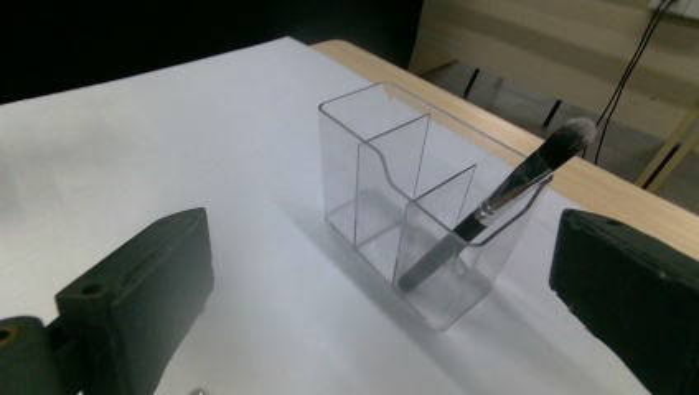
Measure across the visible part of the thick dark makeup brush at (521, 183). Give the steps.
True span ≈ 12.9 cm
Edge pixels: (409, 290), (589, 120)
Span in pixels = √((589 - 409)² + (290 - 120)²) = 248 px
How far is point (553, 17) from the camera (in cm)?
120.0
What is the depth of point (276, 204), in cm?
30.0
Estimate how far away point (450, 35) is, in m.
1.519
